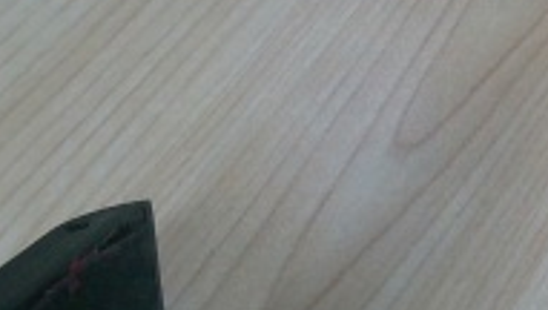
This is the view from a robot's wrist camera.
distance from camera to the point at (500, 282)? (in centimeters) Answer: 10.8
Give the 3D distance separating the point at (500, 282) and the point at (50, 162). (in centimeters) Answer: 9.6
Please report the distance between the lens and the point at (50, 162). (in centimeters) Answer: 14.2
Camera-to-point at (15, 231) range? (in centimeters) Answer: 13.5
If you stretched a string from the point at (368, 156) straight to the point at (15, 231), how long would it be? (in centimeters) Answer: 7.2
